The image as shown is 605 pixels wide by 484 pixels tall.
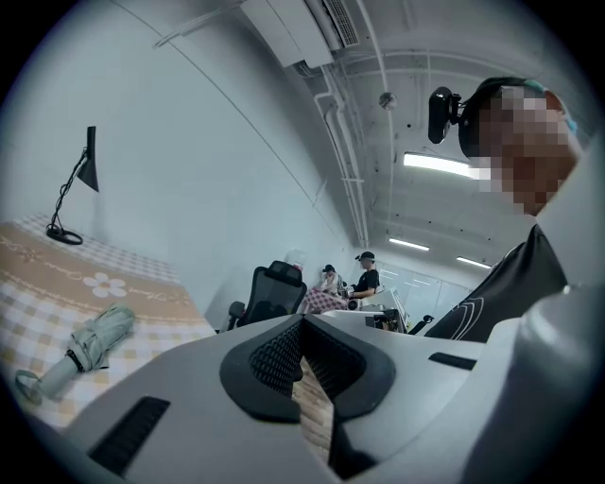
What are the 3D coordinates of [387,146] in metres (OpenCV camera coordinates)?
(1.635, -1.846, 2.203)

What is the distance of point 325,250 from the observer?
3.100 metres

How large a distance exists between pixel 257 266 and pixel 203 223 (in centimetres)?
78.0

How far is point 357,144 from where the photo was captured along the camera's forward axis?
6.139 ft

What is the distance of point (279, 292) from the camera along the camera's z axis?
1.211 metres

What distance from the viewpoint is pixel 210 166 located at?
0.948 m

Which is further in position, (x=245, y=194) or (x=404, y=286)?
(x=404, y=286)

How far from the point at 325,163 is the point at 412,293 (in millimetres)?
4613

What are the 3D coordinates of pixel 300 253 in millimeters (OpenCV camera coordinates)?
(-27, 154, 1956)

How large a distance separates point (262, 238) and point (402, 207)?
12.887ft

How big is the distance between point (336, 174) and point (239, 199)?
220.1cm

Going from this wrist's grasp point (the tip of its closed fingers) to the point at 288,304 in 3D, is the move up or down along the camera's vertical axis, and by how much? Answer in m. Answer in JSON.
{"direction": "down", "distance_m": 0.497}

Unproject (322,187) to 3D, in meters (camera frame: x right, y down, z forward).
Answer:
(0.364, -0.967, 2.393)

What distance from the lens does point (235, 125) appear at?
3.240 ft

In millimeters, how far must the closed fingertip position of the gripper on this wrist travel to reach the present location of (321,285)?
3174

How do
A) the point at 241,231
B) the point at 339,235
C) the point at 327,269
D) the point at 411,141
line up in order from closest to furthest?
the point at 241,231 → the point at 411,141 → the point at 327,269 → the point at 339,235

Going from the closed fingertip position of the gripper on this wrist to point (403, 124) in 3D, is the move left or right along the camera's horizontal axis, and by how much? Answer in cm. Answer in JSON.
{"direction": "right", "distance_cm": 158.9}

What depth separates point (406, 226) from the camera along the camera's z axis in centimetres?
383.3

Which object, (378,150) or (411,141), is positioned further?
(378,150)

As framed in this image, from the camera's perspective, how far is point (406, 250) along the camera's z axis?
423.7 centimetres

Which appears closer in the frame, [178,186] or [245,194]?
[178,186]

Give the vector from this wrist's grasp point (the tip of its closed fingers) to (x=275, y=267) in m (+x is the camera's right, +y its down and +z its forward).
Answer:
(-0.241, 0.170, 1.123)

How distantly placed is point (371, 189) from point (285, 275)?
3143 mm

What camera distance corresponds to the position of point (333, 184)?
8.933 feet

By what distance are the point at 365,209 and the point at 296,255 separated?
2219mm

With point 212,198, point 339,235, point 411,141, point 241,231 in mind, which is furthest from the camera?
point 339,235

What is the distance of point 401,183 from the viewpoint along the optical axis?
9.307 feet
